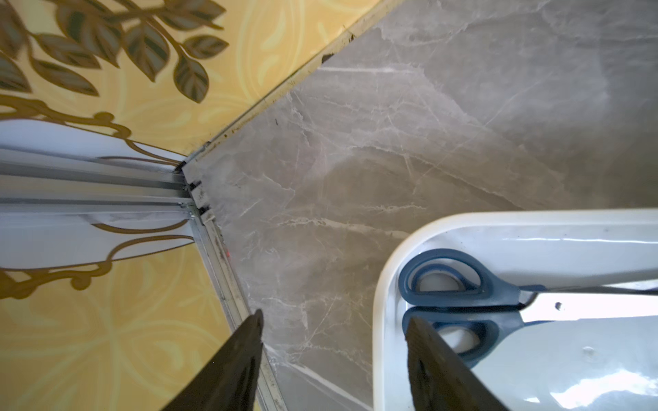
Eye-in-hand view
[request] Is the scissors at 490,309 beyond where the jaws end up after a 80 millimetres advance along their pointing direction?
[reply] No.
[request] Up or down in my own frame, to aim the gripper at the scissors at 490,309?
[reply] Down.
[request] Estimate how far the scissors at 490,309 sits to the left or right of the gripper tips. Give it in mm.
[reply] 100 millimetres to the right.
